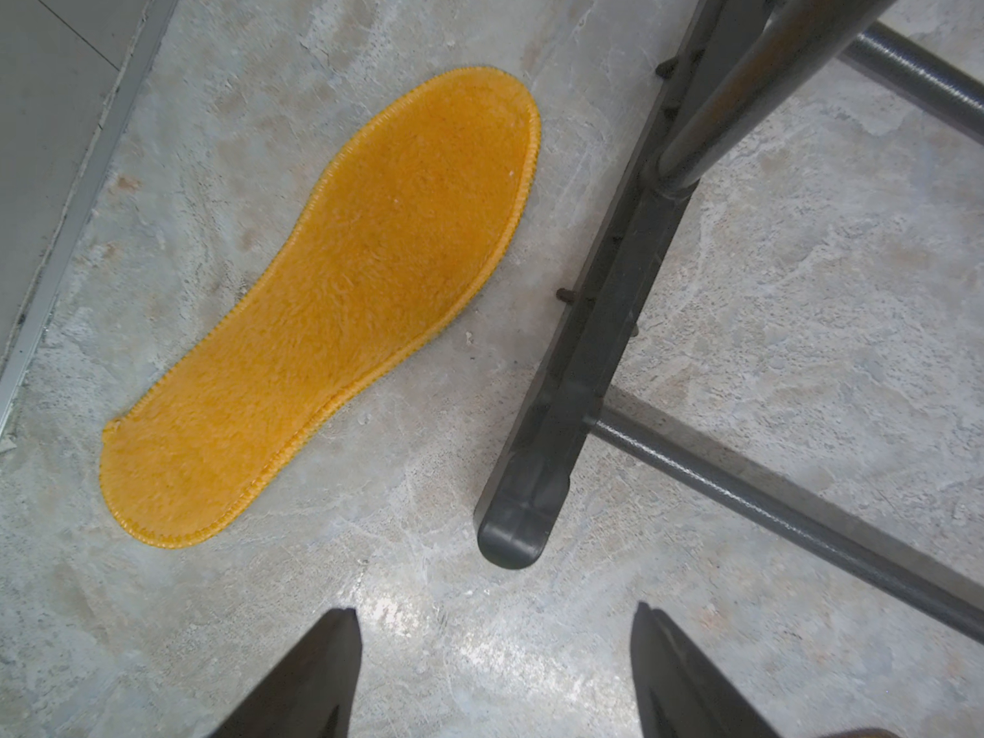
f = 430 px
For the fingers to line up with the felt-backed insole @ (394, 247), the hand should shift 4 cm left.
For alignment with the black metal garment rack @ (744, 60), the direction of travel is right.
The tool-frame vertical offset from the gripper line to the felt-backed insole @ (394, 247) comes out to 5 cm up.
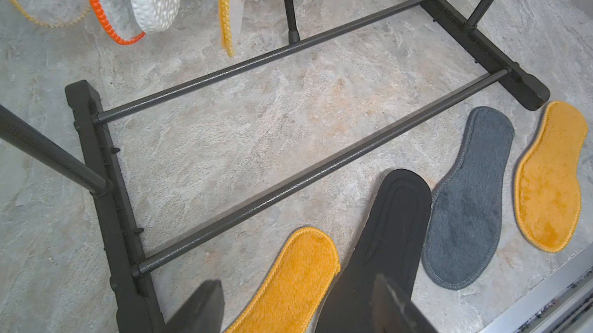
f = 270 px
For the fingers to line up with the fuzzy mustard insole @ (547, 190), the hand should shift 32 cm right.
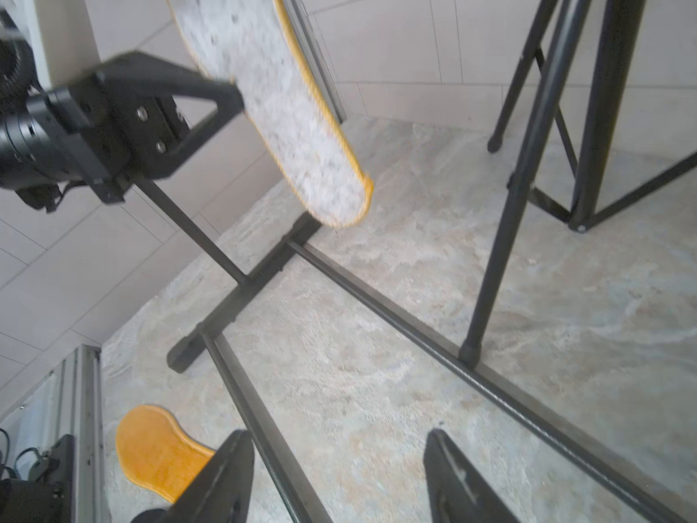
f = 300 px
For the fingers to line up with the orange-edged insole, the hand should shift 22 cm left.
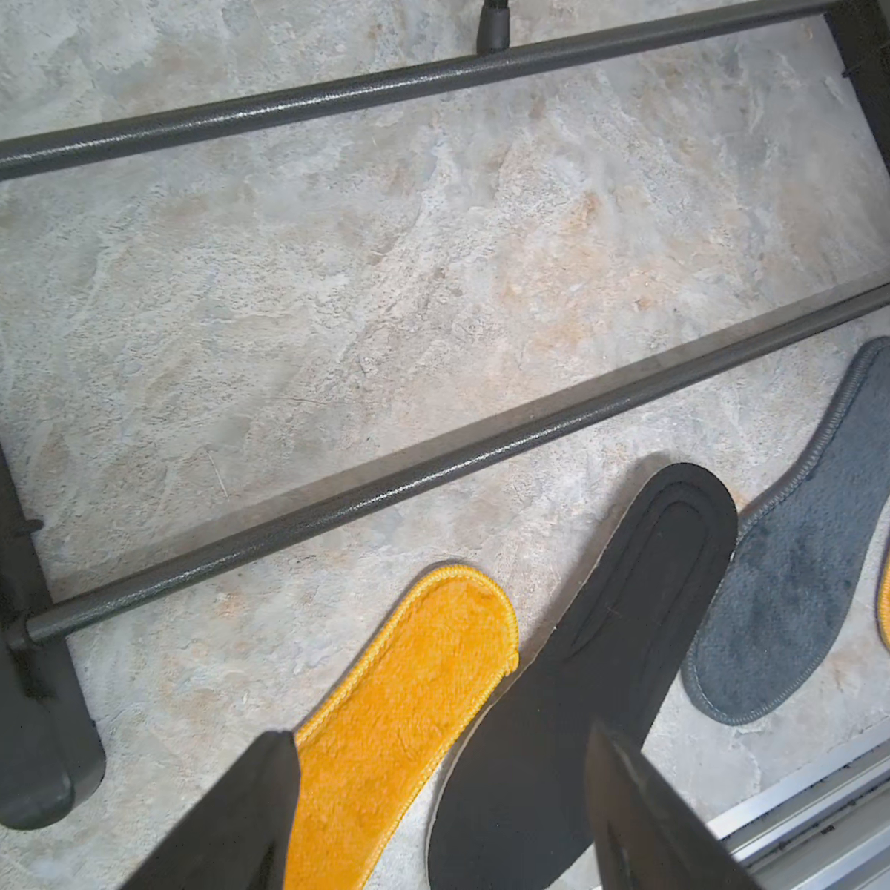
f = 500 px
For the fingers to line up with the black insole @ (511, 820), the hand should shift 3 cm right.
